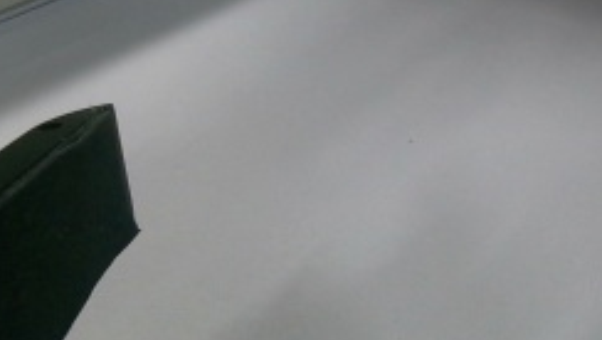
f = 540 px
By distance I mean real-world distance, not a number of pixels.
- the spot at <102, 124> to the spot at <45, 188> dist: 0.7 inches
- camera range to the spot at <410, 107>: 7.3 inches
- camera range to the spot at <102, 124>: 3.5 inches
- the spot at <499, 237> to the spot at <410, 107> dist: 2.2 inches
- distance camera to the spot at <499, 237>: 6.2 inches
